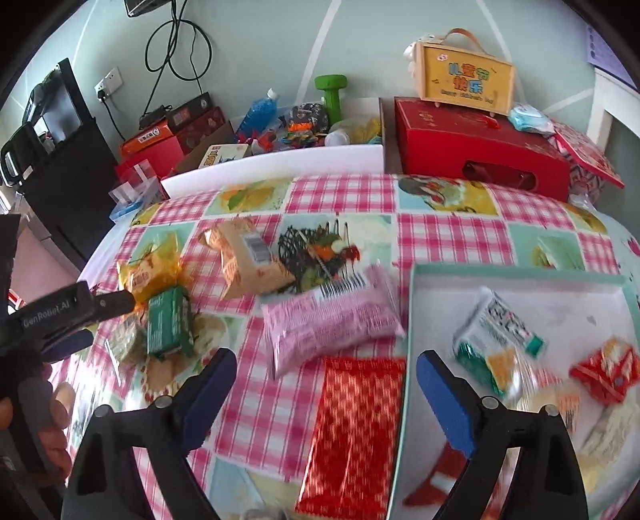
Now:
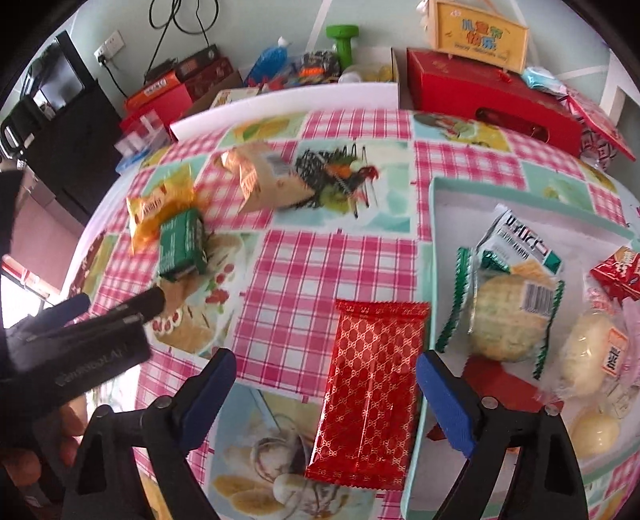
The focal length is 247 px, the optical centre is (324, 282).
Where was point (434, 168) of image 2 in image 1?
[417, 244]
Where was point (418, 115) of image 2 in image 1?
[403, 181]
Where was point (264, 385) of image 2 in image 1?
[249, 465]
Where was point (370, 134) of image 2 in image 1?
[353, 207]
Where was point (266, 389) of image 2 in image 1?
[251, 469]
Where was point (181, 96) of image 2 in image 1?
[173, 148]
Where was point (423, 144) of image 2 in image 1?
[406, 217]
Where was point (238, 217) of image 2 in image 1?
[222, 300]
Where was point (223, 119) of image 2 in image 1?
[211, 180]
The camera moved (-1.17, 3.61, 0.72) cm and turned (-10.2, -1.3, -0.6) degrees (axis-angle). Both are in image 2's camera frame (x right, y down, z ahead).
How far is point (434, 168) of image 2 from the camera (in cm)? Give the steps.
In image 1: (417, 244)
Lens distortion: too large to triangulate
Depth by eye ≈ 19.9 cm
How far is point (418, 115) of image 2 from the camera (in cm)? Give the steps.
In image 1: (403, 181)
Lens distortion: too large to triangulate
Depth by eye ≈ 22.8 cm
